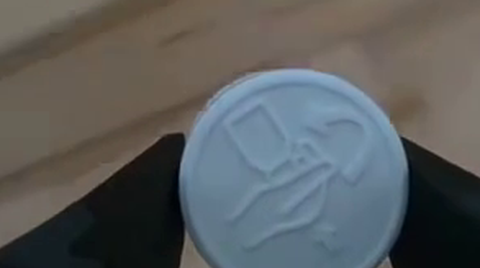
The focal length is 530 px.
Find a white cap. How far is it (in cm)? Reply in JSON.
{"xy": [292, 182], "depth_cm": 8.5}
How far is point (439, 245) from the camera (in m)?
0.08
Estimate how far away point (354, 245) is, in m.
0.08
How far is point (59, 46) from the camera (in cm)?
31.7
